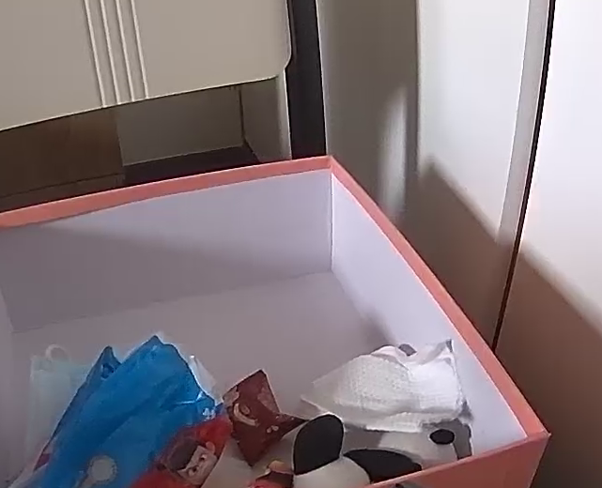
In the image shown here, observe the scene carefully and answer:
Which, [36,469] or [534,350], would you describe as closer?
[36,469]

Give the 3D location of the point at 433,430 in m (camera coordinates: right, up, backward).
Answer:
(0.081, -0.109, -0.402)

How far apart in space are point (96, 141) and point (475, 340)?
0.78 m

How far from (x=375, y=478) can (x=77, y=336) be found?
11.75 inches

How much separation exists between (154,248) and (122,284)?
0.144 ft

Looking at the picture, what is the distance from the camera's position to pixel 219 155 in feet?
5.09

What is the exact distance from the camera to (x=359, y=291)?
576mm

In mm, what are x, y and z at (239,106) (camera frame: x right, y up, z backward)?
(-133, 310, -1545)

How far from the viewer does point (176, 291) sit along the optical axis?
60.0 centimetres

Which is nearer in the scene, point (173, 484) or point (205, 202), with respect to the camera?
point (173, 484)

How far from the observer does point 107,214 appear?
54.5 cm

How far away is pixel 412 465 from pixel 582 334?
0.17 m

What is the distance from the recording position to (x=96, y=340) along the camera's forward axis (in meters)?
0.56

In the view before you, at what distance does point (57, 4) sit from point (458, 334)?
14.81 inches

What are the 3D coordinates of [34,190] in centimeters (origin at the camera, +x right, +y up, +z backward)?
(-40.5, 9.0, -101.6)

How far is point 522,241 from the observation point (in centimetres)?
52.8

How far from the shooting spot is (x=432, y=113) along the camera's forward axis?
641 mm

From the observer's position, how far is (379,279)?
1.719ft

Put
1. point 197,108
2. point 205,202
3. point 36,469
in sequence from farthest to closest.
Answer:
1. point 197,108
2. point 205,202
3. point 36,469

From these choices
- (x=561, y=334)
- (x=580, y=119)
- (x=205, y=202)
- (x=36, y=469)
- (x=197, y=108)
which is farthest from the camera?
(x=197, y=108)

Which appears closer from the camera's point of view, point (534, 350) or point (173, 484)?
point (173, 484)

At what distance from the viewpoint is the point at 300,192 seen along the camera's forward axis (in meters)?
0.59

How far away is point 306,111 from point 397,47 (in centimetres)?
15.9
